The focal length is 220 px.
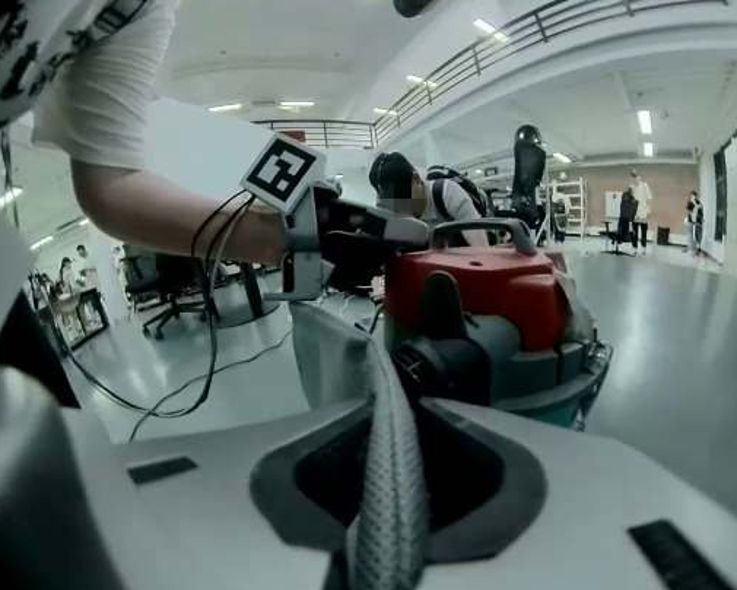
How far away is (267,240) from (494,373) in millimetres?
265

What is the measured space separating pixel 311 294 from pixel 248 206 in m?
0.127

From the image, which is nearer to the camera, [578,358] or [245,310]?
[578,358]

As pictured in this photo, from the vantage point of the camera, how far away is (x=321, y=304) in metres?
1.598

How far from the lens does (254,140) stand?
3270 millimetres

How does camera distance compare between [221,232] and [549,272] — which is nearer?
[549,272]

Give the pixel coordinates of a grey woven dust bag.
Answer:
(390,501)

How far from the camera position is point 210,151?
2.795 metres

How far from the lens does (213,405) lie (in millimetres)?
706

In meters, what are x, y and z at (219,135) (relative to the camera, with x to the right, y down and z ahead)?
(-2.528, -2.577, 2.846)

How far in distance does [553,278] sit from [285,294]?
0.894 ft

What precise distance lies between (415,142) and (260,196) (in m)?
5.518

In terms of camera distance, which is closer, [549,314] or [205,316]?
[549,314]

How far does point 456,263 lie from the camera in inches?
7.28

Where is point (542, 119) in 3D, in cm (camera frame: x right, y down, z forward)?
(324.6, -344.3, 275.0)

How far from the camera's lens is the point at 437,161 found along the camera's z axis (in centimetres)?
402.0

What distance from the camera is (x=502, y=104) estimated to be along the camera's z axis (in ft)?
8.217

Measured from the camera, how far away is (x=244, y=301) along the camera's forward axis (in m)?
2.035
